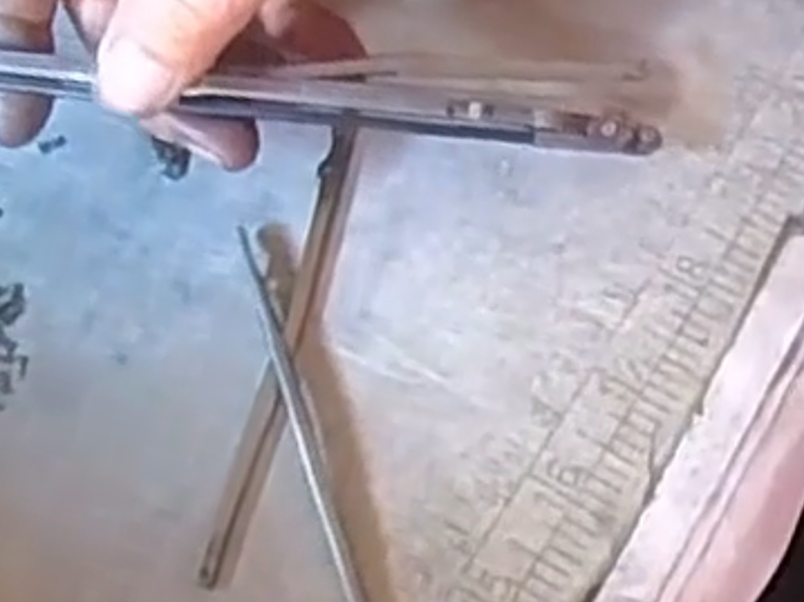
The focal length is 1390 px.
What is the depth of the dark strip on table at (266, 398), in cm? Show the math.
Endpoints: (331, 134), (214, 589)
Physical span ≈ 9.3 cm
Span in the image = √((331 − 214)² + (589 − 134)²) = 470 px
Distance from the camera = focal length × physical span ÷ span in the image = 1390 × 9.3 ÷ 470 = 27.5 cm
